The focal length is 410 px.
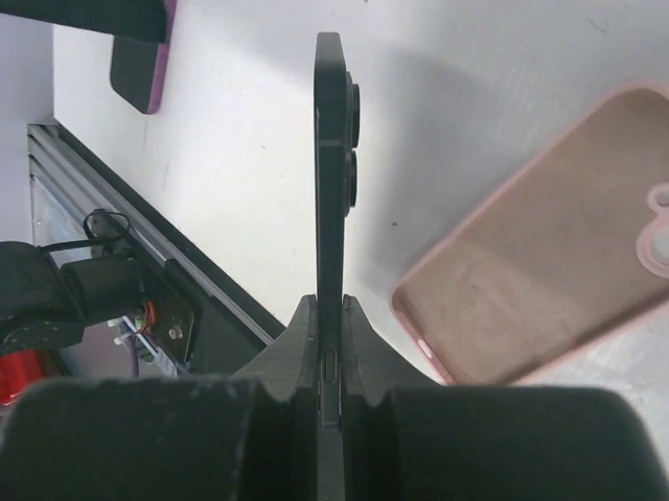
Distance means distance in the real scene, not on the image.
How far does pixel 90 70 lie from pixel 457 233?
41.6cm

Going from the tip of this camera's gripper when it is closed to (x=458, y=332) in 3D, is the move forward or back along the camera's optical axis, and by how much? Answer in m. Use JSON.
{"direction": "forward", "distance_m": 0.065}

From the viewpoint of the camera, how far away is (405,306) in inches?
9.10

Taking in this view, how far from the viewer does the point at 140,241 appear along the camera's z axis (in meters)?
0.407

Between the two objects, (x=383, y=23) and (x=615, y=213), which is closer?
(x=615, y=213)

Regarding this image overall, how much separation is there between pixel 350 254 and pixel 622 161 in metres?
0.142

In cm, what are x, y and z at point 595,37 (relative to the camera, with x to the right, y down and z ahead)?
(10.0, -8.4, 15.5)

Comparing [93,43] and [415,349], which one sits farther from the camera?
[93,43]

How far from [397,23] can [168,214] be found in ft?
0.857

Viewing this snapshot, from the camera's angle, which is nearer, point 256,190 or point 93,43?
point 256,190

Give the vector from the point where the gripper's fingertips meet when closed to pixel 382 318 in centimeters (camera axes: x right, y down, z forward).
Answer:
(2.9, 2.0, 9.4)

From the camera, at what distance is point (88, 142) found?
0.449 metres

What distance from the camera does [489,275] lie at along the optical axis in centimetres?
19.8

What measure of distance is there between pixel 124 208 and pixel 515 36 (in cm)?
39.0

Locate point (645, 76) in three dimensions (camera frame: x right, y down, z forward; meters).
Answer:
(0.114, -0.066, 0.148)

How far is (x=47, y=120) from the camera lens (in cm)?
56.0

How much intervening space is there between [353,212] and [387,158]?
0.038 metres

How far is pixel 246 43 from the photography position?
26.9cm

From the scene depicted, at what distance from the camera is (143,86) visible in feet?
1.113

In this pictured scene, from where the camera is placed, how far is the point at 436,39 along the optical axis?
19.2 centimetres

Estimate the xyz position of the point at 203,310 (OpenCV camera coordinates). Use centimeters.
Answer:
(-11.7, 4.8, 35.9)

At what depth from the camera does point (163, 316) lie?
39.1cm

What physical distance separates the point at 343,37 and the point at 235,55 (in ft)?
0.303

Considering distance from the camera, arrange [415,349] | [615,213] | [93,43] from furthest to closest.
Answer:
[93,43] > [415,349] > [615,213]

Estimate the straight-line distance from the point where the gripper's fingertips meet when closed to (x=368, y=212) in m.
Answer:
0.097

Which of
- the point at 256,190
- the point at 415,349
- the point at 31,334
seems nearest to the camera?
the point at 415,349

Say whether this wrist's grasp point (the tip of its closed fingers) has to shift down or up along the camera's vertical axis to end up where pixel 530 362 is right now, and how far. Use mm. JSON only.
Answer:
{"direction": "down", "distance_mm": 33}
